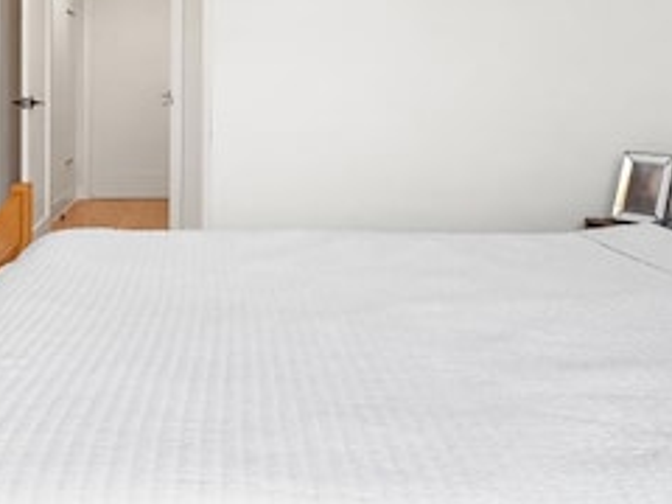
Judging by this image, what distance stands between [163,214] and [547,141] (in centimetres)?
444

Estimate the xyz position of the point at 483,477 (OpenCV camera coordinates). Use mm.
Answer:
(136, 213, 995)

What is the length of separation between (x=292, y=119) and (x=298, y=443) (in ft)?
7.94

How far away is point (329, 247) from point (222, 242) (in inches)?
9.9

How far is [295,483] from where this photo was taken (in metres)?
0.95

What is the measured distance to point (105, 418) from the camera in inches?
41.9

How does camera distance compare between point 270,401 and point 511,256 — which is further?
point 511,256

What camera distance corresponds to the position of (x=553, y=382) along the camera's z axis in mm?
1311

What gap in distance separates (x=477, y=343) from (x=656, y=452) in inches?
17.7

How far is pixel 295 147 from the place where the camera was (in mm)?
3382

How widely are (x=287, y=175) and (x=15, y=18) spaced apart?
2.83 metres

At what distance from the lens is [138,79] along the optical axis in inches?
314

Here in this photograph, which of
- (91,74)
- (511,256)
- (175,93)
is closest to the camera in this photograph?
(511,256)

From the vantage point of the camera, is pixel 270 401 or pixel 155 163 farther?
pixel 155 163

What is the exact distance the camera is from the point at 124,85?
799 centimetres

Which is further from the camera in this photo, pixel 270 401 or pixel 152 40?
pixel 152 40

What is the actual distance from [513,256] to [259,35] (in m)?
1.46

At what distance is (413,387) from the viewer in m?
1.26

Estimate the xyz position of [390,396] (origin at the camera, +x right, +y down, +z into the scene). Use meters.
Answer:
(0.06, 0.17, 1.23)

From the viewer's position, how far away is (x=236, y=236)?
7.63 feet

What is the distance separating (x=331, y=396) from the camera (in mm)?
1213

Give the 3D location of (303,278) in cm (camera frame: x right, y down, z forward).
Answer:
(-7, 5, 195)

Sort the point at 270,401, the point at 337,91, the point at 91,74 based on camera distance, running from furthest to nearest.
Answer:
the point at 91,74 → the point at 337,91 → the point at 270,401
